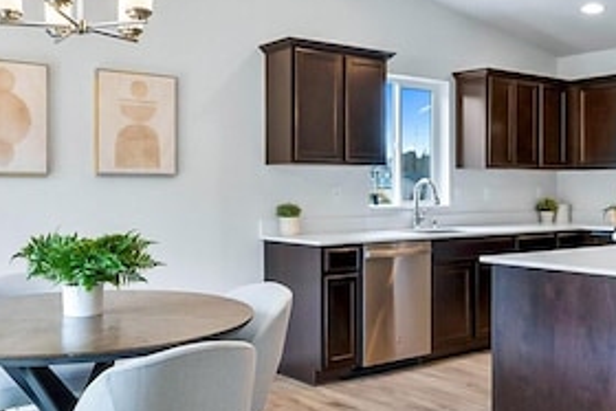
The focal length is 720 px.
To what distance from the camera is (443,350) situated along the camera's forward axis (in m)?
5.16

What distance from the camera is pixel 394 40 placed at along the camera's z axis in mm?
5562

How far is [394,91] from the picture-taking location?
5735 millimetres

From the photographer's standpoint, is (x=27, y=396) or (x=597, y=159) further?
(x=597, y=159)

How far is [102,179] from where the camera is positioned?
4172 millimetres

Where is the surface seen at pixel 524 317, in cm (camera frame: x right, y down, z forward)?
(97, 50, 326)

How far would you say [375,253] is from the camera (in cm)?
469

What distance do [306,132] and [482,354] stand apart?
2.17 meters

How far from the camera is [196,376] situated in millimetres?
1832

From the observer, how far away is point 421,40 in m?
5.74

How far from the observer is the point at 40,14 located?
12.9ft

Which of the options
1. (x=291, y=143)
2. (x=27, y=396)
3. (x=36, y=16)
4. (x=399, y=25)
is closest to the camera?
(x=27, y=396)

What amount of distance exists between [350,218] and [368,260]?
2.42 feet

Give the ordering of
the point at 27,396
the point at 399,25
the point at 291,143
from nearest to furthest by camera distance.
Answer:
the point at 27,396 < the point at 291,143 < the point at 399,25

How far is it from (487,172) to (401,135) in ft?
3.23

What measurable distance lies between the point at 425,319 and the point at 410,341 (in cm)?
20

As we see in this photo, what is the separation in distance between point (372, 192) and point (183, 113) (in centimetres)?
171

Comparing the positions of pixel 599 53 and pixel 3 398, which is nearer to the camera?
pixel 3 398

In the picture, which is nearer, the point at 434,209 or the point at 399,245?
the point at 399,245

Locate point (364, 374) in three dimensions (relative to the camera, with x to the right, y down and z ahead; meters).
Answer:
(0.37, 1.11, 4.76)

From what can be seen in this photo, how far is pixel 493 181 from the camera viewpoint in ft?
20.9

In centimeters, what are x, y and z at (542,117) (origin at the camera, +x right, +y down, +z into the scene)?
(202, -76, 624)

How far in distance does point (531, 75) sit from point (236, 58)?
2.85 m
